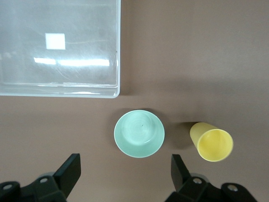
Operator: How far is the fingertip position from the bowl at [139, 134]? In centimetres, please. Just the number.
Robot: 27.0
